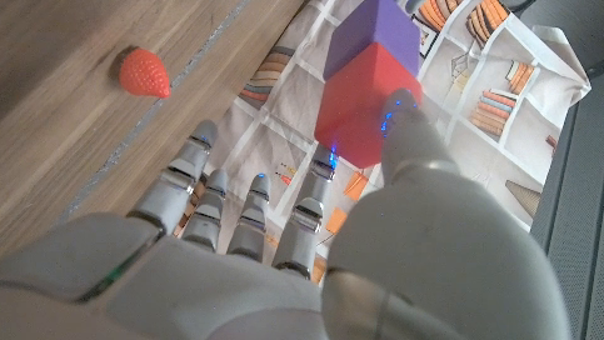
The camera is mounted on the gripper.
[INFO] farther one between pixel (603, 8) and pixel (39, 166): Pixel (603, 8).
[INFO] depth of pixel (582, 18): 1.71m.
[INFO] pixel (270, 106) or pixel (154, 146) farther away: Pixel (270, 106).
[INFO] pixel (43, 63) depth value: 0.19m.
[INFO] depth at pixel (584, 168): 1.61m.
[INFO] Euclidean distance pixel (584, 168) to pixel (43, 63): 2.20m.
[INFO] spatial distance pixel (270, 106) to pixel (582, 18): 2.01m.
